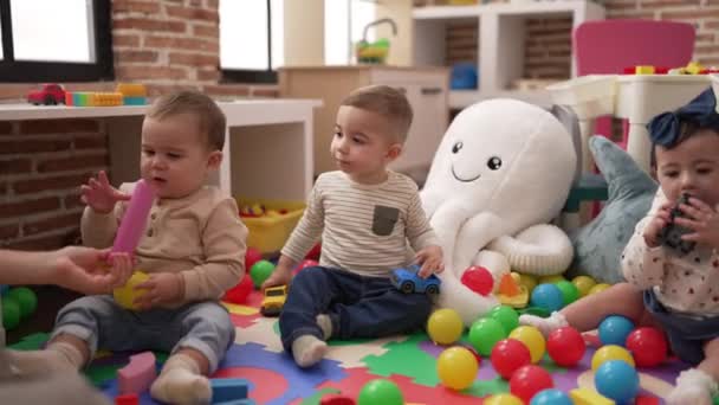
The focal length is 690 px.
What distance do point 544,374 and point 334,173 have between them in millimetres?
770

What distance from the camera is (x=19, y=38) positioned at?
8.11ft

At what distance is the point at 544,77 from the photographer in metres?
4.71

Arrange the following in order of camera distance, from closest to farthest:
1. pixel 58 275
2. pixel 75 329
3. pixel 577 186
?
1. pixel 58 275
2. pixel 75 329
3. pixel 577 186

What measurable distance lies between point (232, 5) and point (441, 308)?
259 cm

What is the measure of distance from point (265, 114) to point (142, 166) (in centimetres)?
101

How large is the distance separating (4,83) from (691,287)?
2140 millimetres

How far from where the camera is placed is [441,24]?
4.89m

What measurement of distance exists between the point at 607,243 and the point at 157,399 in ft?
4.26

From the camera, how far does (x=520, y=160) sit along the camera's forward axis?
2090 millimetres

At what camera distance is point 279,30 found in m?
3.97

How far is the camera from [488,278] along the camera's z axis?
1805 mm

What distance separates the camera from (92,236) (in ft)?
4.80

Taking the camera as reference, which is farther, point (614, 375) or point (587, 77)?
point (587, 77)

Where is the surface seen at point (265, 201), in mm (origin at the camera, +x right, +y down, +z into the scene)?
(-368, -2, 2689)

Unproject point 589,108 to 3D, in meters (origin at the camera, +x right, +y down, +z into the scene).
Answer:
(0.77, -0.31, 2.29)

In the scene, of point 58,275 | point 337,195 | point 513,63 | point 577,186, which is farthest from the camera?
point 513,63

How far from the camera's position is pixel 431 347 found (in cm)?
156

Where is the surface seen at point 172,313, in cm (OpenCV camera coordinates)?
(-40, 24, 146)

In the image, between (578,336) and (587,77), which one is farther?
(587,77)

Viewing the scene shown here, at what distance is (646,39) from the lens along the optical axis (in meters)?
2.86

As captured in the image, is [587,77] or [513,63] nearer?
[587,77]

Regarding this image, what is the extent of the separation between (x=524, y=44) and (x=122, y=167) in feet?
10.4
